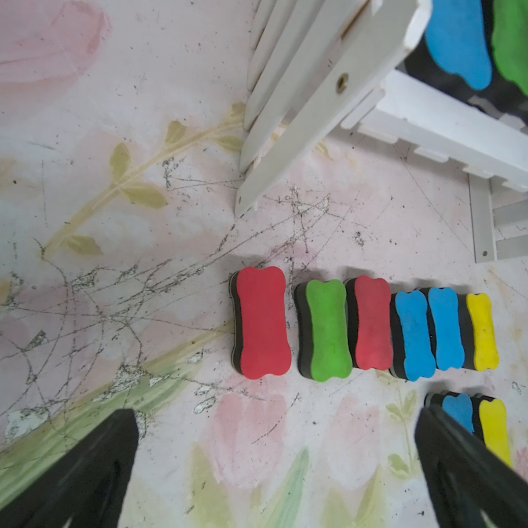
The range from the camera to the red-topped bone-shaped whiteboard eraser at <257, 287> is 20.9 cm.
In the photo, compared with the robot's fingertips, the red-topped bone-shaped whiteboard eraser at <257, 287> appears higher.
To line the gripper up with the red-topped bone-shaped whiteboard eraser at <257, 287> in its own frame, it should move 1.4 cm to the left and 2.4 cm down.
